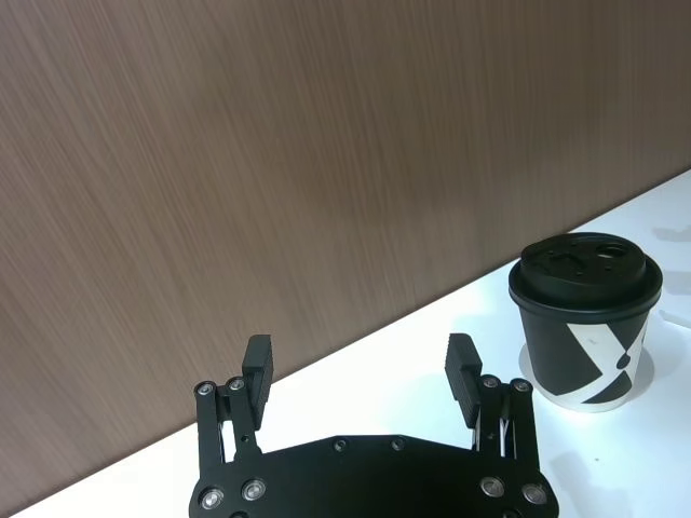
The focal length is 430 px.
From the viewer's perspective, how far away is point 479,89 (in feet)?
1.381

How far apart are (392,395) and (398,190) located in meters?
0.192

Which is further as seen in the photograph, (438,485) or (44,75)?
(44,75)

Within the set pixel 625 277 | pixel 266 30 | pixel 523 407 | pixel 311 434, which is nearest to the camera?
pixel 523 407

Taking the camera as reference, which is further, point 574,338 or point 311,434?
point 311,434

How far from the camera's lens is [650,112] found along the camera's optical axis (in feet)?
1.754

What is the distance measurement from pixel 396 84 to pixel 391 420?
29.1 cm

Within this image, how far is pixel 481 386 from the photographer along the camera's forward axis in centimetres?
15.2

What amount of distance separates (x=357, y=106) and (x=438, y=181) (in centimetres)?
11.8

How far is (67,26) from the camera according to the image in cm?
27.5

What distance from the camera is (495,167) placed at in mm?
459

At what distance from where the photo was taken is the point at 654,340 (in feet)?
1.104

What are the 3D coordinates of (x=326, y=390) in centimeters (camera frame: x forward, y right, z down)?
(39.3, -1.6, 11.9)

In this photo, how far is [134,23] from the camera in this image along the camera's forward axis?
0.948 ft

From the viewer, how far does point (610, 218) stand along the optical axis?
1.744 ft

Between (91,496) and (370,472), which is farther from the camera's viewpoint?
(91,496)

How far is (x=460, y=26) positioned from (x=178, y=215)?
30.5 centimetres

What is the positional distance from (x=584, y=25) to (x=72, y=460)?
65.7cm

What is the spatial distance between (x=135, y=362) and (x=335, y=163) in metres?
0.244

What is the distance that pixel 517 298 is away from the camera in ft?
0.896

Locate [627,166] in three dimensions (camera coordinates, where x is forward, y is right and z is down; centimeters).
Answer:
(55.0, 37.1, -12.4)

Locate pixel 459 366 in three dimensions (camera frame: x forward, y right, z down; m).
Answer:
(0.162, 0.044, 0.040)

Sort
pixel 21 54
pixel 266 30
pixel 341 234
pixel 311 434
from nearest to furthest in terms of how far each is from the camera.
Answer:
pixel 21 54 < pixel 266 30 < pixel 311 434 < pixel 341 234
